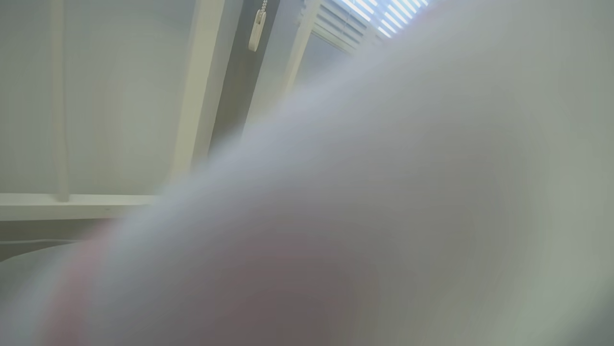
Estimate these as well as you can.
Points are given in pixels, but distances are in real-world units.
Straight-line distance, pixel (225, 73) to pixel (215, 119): 10.7 centimetres.
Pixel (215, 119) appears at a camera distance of 55.6 centimetres.
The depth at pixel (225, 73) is 50.5 centimetres.
